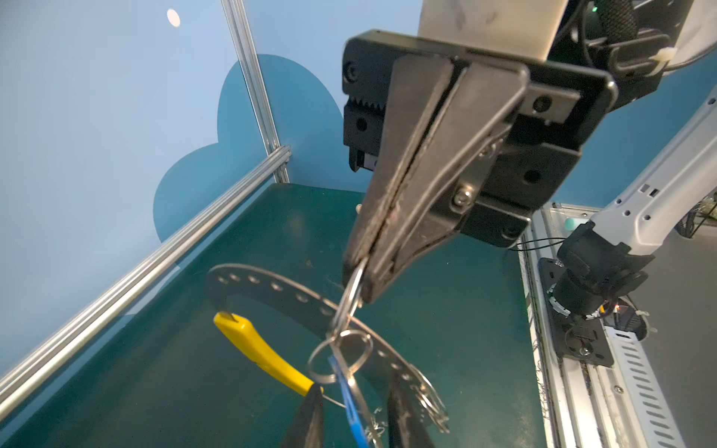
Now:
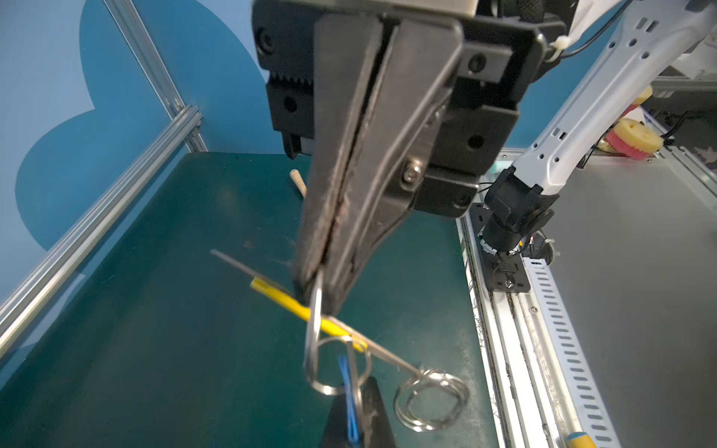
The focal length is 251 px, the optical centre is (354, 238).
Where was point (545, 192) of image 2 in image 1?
[633, 251]
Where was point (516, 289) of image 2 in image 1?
[594, 360]
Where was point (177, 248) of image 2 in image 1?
[251, 258]
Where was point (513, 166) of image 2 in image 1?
[592, 221]
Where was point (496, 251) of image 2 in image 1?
[570, 312]
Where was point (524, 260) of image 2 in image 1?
[607, 329]
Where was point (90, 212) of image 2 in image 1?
[197, 218]
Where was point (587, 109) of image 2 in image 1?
[685, 165]
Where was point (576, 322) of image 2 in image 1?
[679, 417]
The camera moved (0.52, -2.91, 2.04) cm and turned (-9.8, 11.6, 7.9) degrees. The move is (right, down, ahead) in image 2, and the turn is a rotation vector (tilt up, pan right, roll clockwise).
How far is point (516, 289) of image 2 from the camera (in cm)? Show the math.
In image 1: (594, 360)
Lens distortion: small, but non-square pixels can throw off triangulation
Depth by eye ≈ 42.1 cm
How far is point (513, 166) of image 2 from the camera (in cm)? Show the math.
In image 1: (592, 221)
Lens distortion: small
Corrected for the turn = (592, 221) rotated by (9.8, -11.6, -7.9) degrees = (510, 157)
Disparity in y = 157 - 166 = -9 px, too small to triangulate
Depth by eye ≈ 38.4 cm
